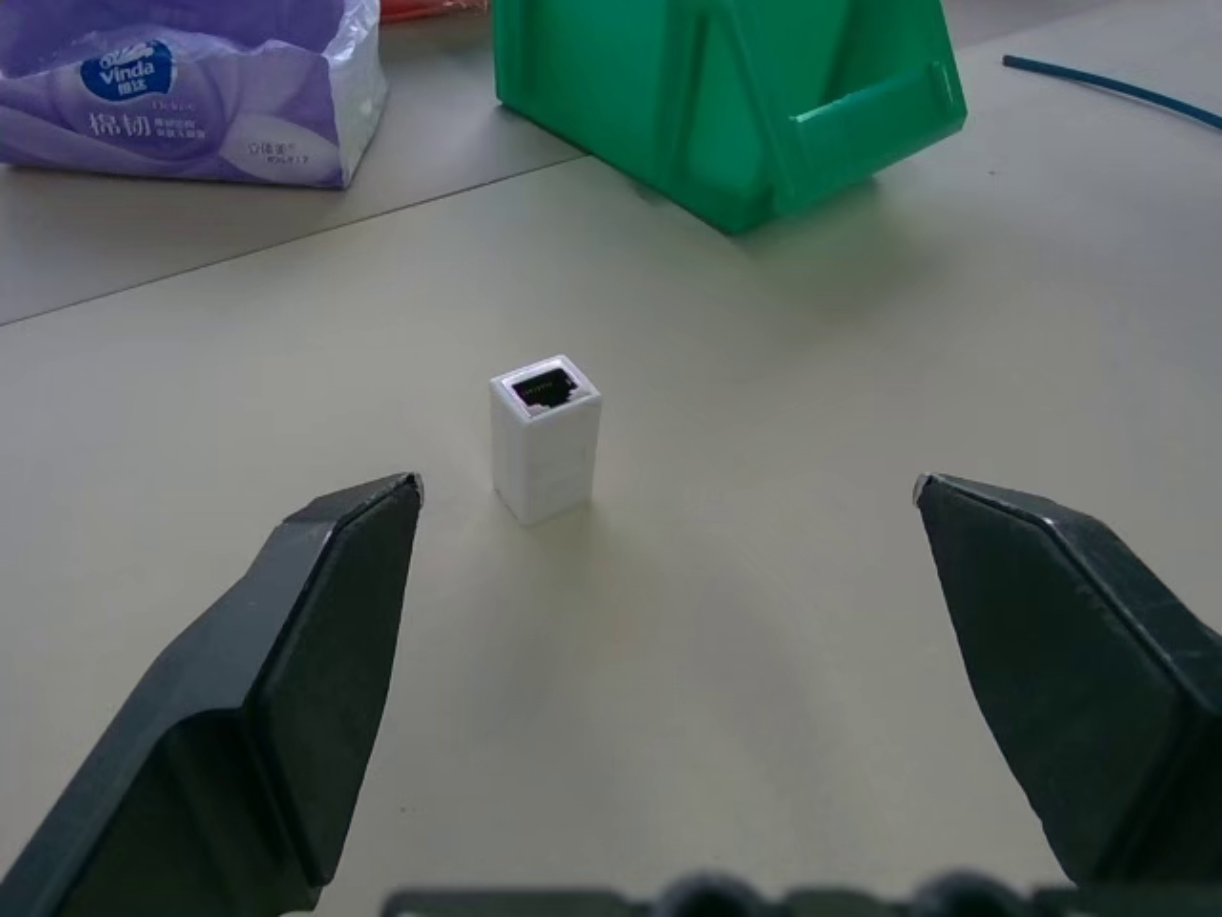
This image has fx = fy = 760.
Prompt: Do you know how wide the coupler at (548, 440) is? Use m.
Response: 0.025 m.

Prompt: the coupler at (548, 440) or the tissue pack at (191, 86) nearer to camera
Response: The coupler.

